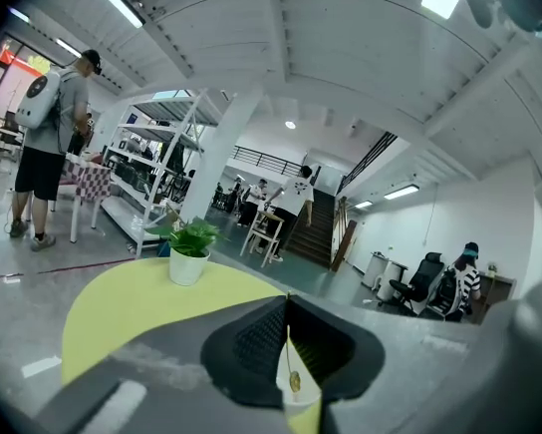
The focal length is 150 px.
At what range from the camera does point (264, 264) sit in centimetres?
200.3

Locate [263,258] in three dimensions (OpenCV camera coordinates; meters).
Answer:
(-0.116, 0.630, 2.215)

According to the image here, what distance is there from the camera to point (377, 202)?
399.9 centimetres

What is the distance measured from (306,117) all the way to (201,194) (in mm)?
5988

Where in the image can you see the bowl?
[293, 382]

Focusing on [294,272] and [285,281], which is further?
[294,272]

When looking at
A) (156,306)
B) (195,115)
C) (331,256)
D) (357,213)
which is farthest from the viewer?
(357,213)

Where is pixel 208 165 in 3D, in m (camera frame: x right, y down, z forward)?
(-0.751, -0.619, 1.696)

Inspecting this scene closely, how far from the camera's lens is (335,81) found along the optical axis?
1.38 metres

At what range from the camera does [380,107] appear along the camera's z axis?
1.32 metres

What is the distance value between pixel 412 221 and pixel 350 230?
1.38 m

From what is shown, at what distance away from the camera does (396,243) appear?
2.65 metres

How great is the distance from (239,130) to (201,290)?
76.96 inches

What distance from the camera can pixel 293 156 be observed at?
6253 millimetres

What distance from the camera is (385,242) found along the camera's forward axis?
306.1cm

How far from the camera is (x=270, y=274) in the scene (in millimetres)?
1756

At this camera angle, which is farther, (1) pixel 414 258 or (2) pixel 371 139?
(2) pixel 371 139

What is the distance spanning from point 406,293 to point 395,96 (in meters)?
2.55
